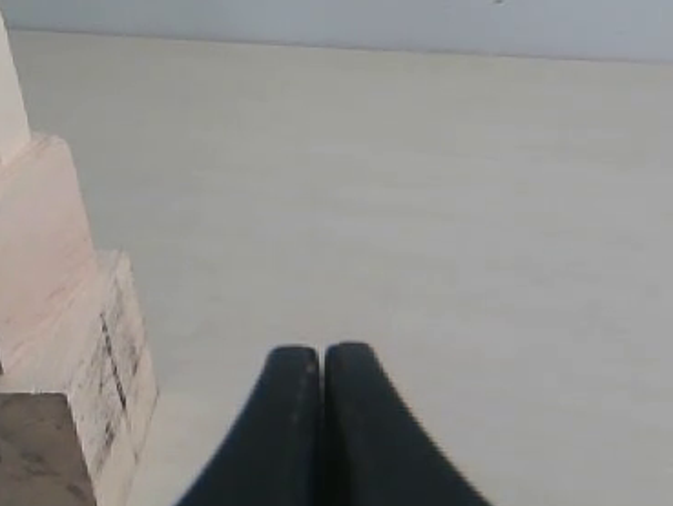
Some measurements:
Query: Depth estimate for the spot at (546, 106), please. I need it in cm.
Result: about 61 cm
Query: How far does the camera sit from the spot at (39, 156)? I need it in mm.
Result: about 305 mm
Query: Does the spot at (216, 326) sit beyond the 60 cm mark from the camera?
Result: no
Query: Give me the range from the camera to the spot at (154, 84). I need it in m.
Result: about 0.68 m
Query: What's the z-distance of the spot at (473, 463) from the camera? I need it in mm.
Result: about 367 mm
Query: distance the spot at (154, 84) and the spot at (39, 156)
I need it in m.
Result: about 0.39 m
